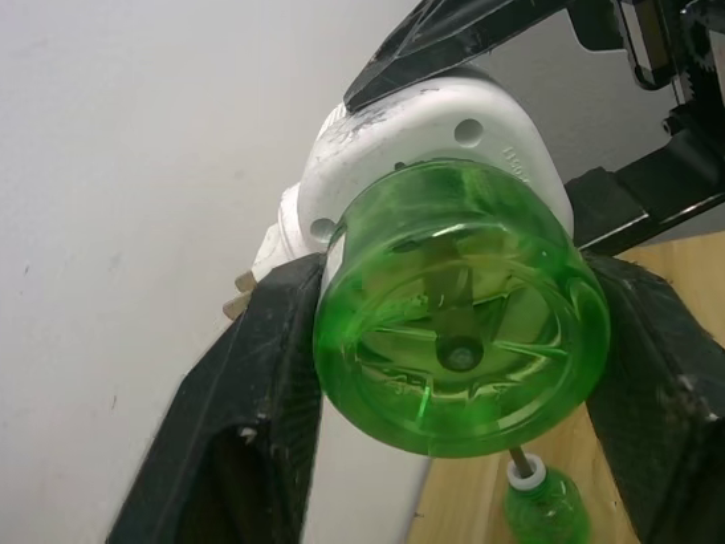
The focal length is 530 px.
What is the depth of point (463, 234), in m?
0.070
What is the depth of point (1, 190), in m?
0.195
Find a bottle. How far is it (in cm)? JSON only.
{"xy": [457, 325], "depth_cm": 7.6}
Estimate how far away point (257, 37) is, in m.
0.353
